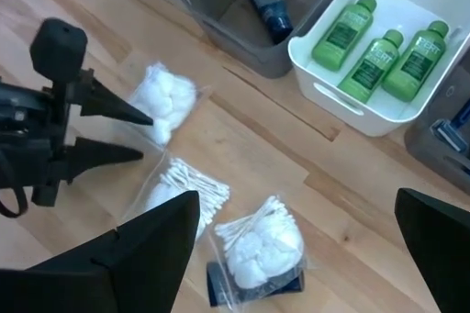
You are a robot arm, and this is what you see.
Before grasping the white tray at 408,10, what lateral and vertical alignment move is needed?
Options: right: 0.15 m / up: 0.09 m | left: 0.15 m / down: 0.09 m | right: 0.15 m / down: 0.09 m | left: 0.15 m / up: 0.09 m
right: 0.15 m / up: 0.09 m
Range to the white tray at 408,10?
Options: 0.37 m | 0.18 m
0.37 m
